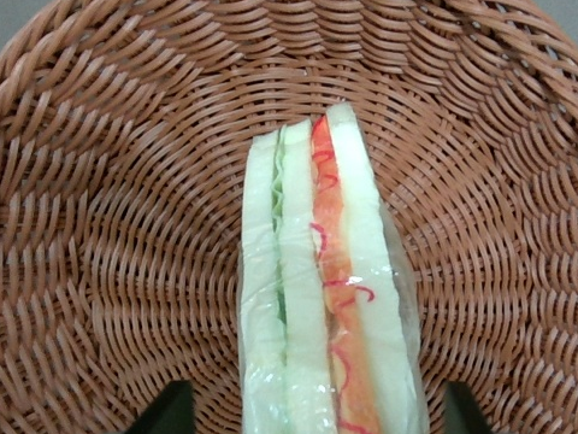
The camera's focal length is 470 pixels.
Input: What is the two-direction offset between the gripper axis and the basket located at [117, 113] in millimeters? Return JSON. Use signs: + is left and up.
Output: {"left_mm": 93, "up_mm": 101}
Input: Robot, how far forward along the gripper's axis is the basket located at [117, 113] from your fingertips in millimeters? Return JSON.
Output: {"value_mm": 58}
